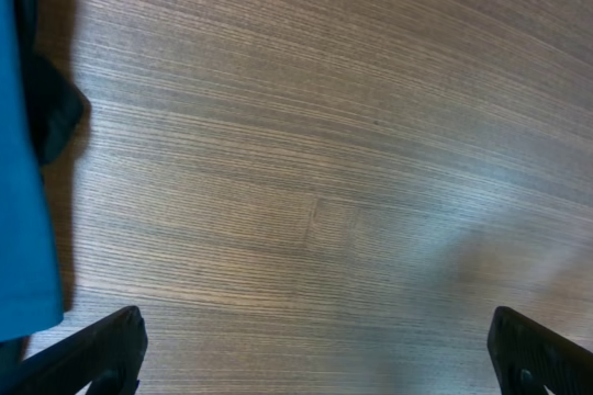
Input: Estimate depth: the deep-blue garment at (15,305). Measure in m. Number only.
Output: 0.220
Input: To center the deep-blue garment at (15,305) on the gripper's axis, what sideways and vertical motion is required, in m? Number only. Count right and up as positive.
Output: -0.190, -0.085
